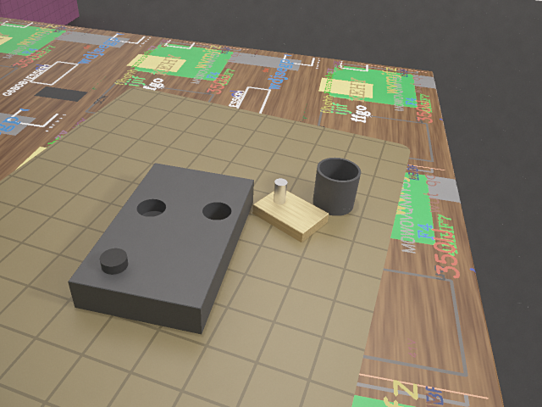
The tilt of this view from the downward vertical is 52°.
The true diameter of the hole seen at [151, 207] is 0.03 m.
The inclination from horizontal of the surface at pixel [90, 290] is 89°.
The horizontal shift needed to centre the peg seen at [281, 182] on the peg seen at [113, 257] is 0.18 m.
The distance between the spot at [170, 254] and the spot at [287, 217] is 0.13 m.
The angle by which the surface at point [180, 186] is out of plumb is 90°.
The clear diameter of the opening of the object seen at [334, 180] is 0.04 m.
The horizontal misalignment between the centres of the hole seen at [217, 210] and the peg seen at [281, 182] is 0.08 m.
